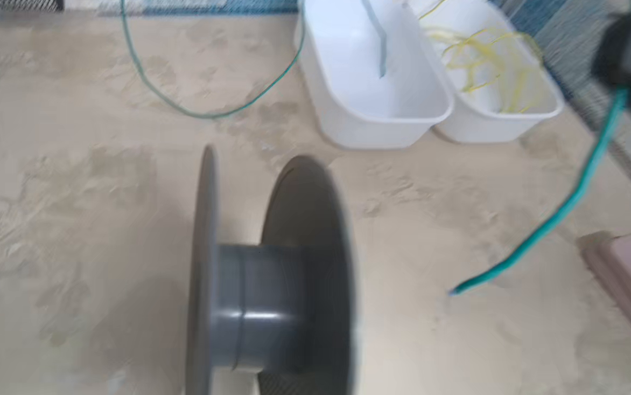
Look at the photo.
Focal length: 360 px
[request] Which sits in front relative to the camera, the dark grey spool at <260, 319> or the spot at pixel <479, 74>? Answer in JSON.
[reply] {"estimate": "dark grey spool at <260, 319>"}
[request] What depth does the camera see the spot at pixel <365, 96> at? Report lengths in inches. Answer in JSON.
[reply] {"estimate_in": 22.4}
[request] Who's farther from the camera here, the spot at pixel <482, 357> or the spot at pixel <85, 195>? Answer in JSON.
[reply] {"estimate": "spot at pixel <482, 357>"}
